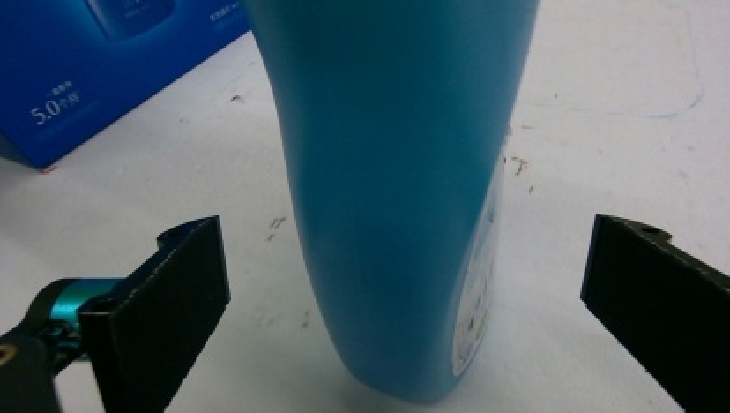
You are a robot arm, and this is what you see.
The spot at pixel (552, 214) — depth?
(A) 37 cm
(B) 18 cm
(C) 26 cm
B
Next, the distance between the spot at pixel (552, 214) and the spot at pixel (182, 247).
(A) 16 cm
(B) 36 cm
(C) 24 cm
A
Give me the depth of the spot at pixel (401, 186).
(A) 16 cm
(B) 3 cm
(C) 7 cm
C
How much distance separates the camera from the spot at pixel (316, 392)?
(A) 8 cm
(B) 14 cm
B
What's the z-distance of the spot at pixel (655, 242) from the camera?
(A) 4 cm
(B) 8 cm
B
